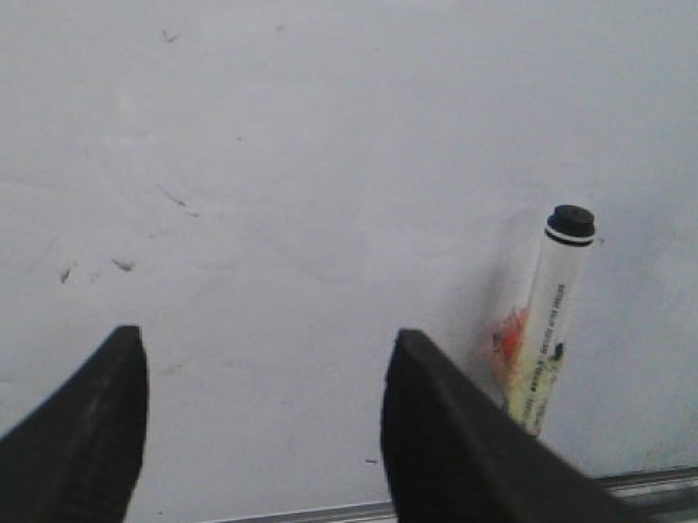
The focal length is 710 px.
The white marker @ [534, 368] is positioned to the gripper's right.
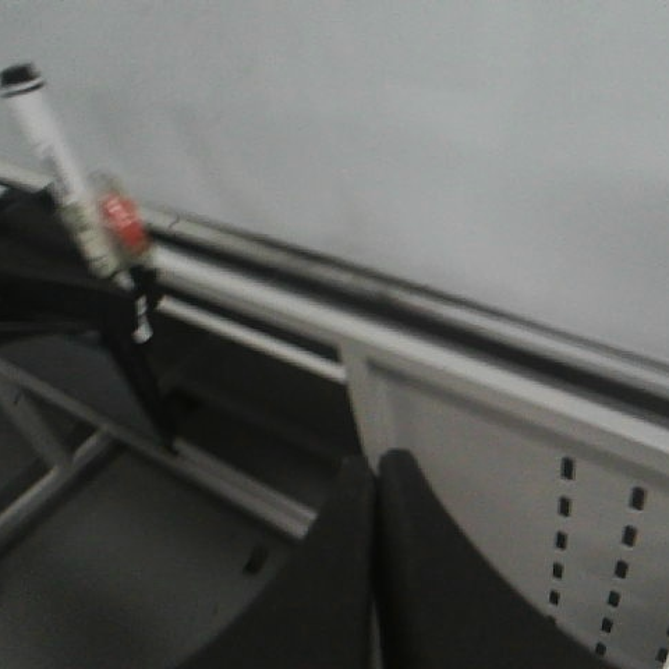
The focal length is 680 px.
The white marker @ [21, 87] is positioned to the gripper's left.
